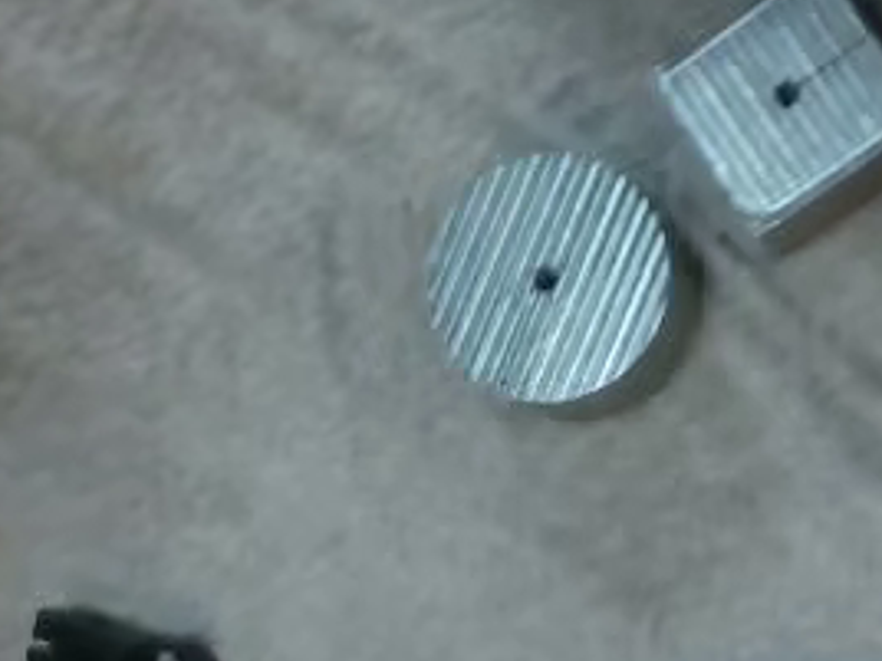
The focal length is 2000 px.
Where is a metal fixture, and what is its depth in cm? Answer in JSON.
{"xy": [794, 103], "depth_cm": 37.9}
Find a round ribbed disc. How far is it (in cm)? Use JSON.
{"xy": [554, 258], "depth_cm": 39.0}
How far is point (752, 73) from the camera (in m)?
0.381
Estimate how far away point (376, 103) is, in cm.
43.0
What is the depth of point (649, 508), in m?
0.413
